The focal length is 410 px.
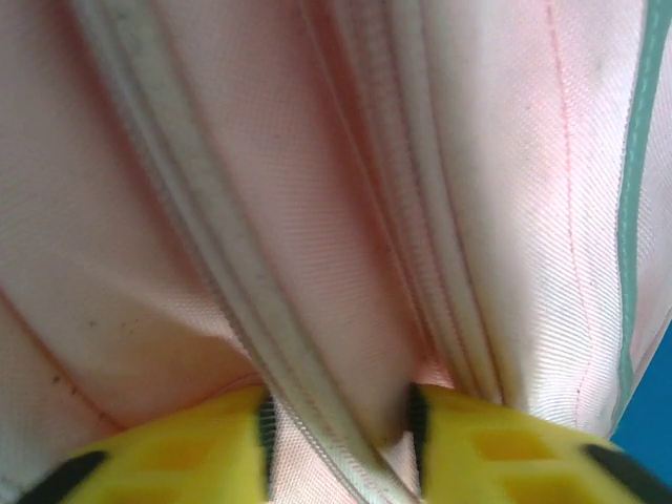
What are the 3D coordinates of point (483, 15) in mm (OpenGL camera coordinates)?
(26, 42, -72)

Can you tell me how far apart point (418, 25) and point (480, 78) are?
1.6 cm

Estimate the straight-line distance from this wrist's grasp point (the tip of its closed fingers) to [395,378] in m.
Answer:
0.015

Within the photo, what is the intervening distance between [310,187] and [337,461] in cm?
6.5

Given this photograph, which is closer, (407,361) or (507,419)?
(507,419)

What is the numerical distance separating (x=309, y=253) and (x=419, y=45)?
1.71 inches

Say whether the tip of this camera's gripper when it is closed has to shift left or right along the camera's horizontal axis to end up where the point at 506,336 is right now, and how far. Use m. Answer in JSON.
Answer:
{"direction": "right", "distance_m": 0.038}

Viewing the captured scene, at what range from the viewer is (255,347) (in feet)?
0.283

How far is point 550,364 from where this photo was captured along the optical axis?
4.08 inches

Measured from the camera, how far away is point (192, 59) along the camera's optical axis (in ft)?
0.217

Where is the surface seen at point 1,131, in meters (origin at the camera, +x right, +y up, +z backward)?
(-0.058, 0.021, -0.070)

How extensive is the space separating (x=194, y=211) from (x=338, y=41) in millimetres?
40

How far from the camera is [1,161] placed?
71 millimetres

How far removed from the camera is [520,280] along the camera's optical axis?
9.3 centimetres

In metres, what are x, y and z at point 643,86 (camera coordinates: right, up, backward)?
(0.072, 0.039, -0.096)

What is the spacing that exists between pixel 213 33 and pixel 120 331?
2.45 inches

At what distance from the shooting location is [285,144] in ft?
0.259

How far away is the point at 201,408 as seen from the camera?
0.252 feet

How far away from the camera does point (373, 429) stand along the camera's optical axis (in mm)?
97

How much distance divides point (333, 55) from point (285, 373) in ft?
0.211

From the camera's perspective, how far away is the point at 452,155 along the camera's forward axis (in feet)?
0.260

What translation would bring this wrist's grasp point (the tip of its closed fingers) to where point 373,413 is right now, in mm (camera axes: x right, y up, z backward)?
(7, -3, -3)
